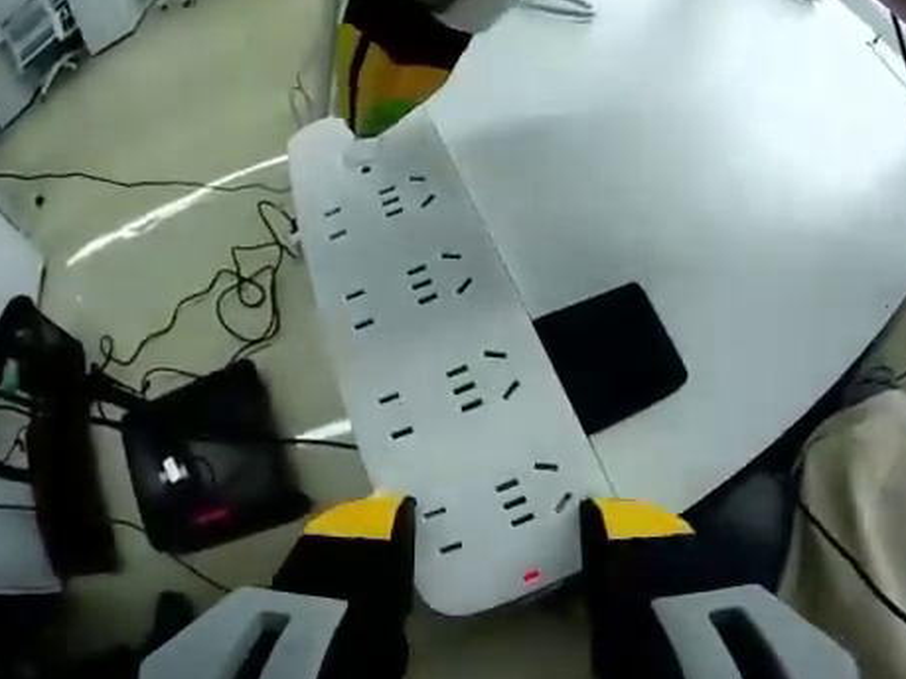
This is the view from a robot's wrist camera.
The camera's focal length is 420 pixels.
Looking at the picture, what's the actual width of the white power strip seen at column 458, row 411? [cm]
Maybe 7.1 centimetres.
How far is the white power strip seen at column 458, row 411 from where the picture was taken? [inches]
The white power strip seen at column 458, row 411 sits about 5.3 inches away.
